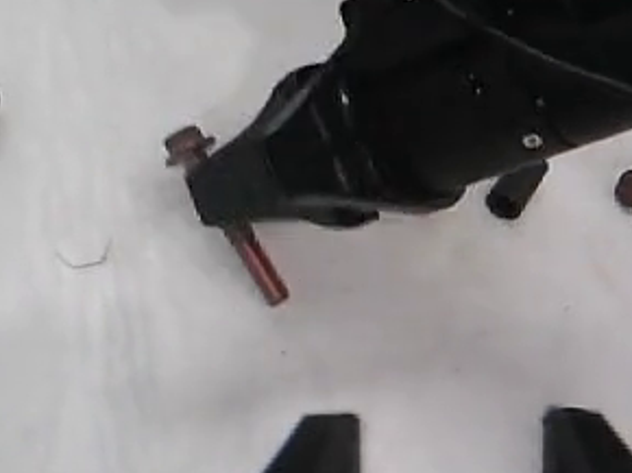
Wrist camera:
the spot at pixel x=227, y=469 depth (mm)	380
measured depth of the spot at pixel x=426, y=260 (mm)	456
the spot at pixel x=561, y=280 or the spot at pixel x=96, y=334 nearer camera	spot at pixel x=96, y=334
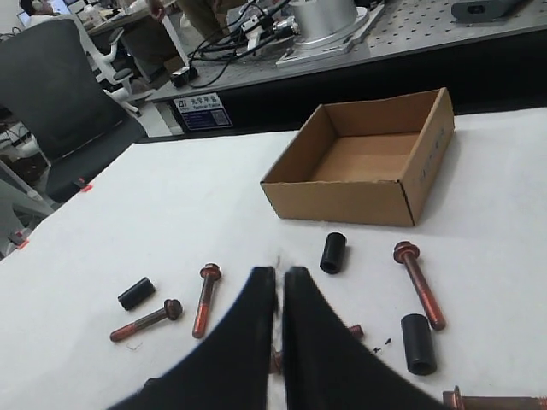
the sleeve at x=332, y=254 depth (mm)	354
measured depth of the box at x=341, y=202 (mm)	383
the grey office chair at x=60, y=86 or the bolt at x=418, y=284 nearer camera	bolt
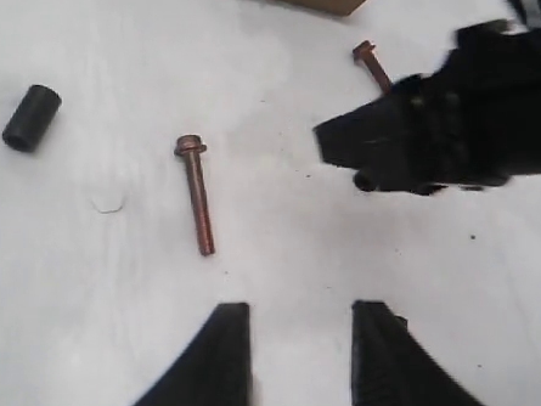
the bolt at x=196, y=195 depth (mm)	367
measured depth of the sleeve at x=32, y=118 (mm)	330
the spot at pixel x=347, y=221 or the spot at pixel x=432, y=371 nearer camera	spot at pixel x=432, y=371
